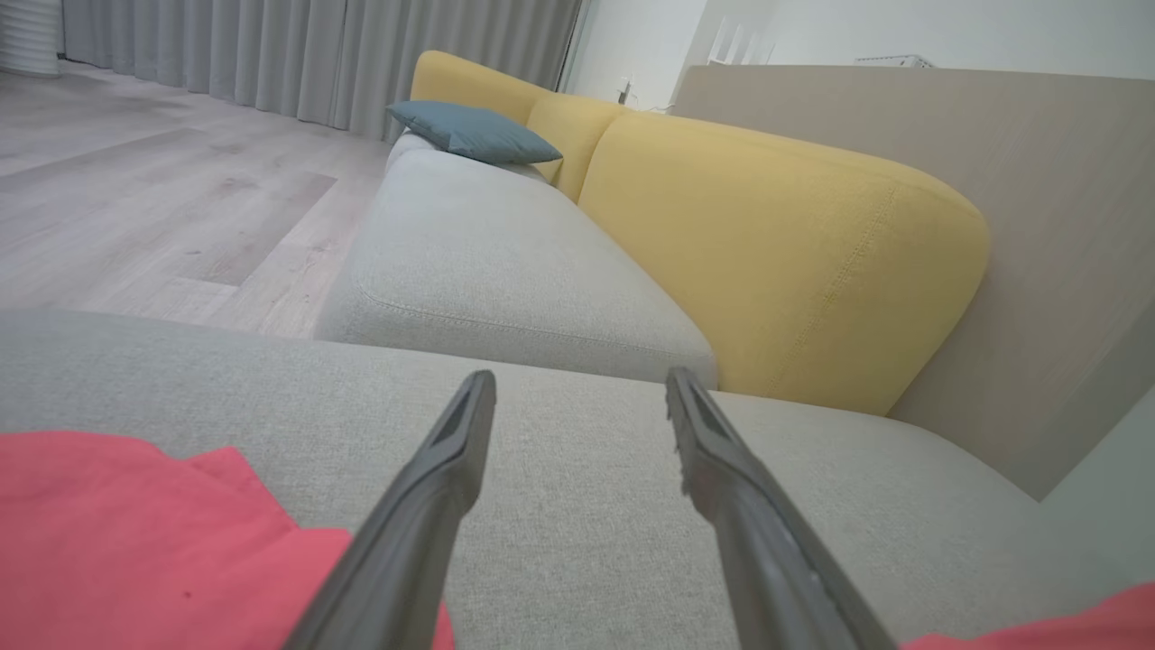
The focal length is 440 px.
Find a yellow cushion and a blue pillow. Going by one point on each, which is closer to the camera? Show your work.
Yellow cushion: at (812, 246), depth ≈ 62.1 cm
Blue pillow: at (471, 132), depth ≈ 146.1 cm
Comparison: 62.1 < 146.1
Closer to the camera: yellow cushion
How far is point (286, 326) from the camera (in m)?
0.93
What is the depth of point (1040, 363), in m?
0.60
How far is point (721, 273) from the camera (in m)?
0.79
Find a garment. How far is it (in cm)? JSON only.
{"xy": [158, 558], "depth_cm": 14.6}
